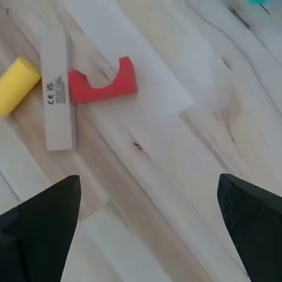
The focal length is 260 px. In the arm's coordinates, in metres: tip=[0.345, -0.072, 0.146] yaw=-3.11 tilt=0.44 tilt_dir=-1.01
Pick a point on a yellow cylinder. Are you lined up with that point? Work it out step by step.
Yellow cylinder: pixel (12, 87)
Where the gripper would land: (170, 162)
Gap right in the image ≈ -0.159 m
Gap up in the image ≈ 0.077 m
Image right, in the arm's axes = (cos(yaw), sin(yaw)) = (cos(-3.11), sin(-3.11)) = (-1.000, -0.032)
Image up, in the arm's axes = (-sin(yaw), cos(yaw)) = (0.032, -1.000)
Move = gap right × image right + gap up × image up = -0.159 × (-1.000, -0.032) + 0.077 × (0.032, -1.000) = (0.161, -0.072) m
Target = tip + move = (0.345, -0.072) + (0.161, -0.072) = (0.506, -0.144) m
Distance to move = √(0.161² + (-0.072)²) = 0.176 m
Lined up (within 0.02 m)? 0.176 ≥ 0.02, so no
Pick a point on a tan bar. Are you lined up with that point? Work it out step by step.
Tan bar: pixel (58, 88)
Where the gripper would land: (170, 162)
Gap right in the image ≈ -0.113 m
Gap up in the image ≈ 0.077 m
Image right, in the arm's axes = (cos(yaw), sin(yaw)) = (cos(-3.11), sin(-3.11)) = (-1.000, -0.032)
Image up, in the arm's axes = (-sin(yaw), cos(yaw)) = (0.032, -1.000)
Move = gap right × image right + gap up × image up = -0.113 × (-1.000, -0.032) + 0.077 × (0.032, -1.000) = (0.115, -0.073) m
Target = tip + move = (0.345, -0.072) + (0.115, -0.073) = (0.460, -0.145) m
Distance to move = √(0.115² + (-0.073)²) = 0.136 m
Lined up (within 0.02 m)? 0.136 ≥ 0.02, so no
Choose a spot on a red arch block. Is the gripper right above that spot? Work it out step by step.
Red arch block: pixel (103, 95)
Where the gripper would land: (170, 162)
Gap right in the image ≈ -0.062 m
Gap up in the image ≈ 0.066 m
Image right, in the arm's axes = (cos(yaw), sin(yaw)) = (cos(-3.11), sin(-3.11)) = (-1.000, -0.032)
Image up, in the arm's axes = (-sin(yaw), cos(yaw)) = (0.032, -1.000)
Move = gap right × image right + gap up × image up = -0.062 × (-1.000, -0.032) + 0.066 × (0.032, -1.000) = (0.064, -0.064) m
Target = tip + move = (0.345, -0.072) + (0.064, -0.064) = (0.409, -0.136) m
Distance to move = √(0.064² + (-0.064)²) = 0.091 m
Lined up (within 0.02 m)? 0.091 ≥ 0.02, so no
